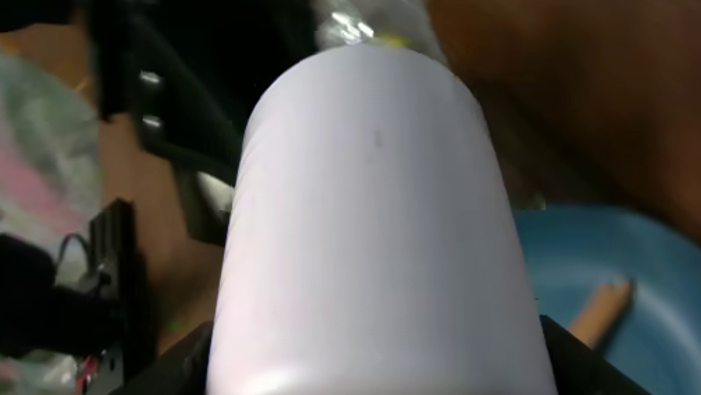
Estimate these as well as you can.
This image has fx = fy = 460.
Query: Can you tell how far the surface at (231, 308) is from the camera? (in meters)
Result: Around 0.073 meters.
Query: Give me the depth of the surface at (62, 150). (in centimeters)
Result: Around 96.3 centimeters.
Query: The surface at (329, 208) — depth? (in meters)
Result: Around 0.073 meters.
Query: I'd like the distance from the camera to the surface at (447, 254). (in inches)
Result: Around 2.7 inches.
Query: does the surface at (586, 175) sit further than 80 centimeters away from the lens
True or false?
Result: False.
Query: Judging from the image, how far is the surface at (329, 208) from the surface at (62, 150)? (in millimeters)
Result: Around 1079 millimeters.
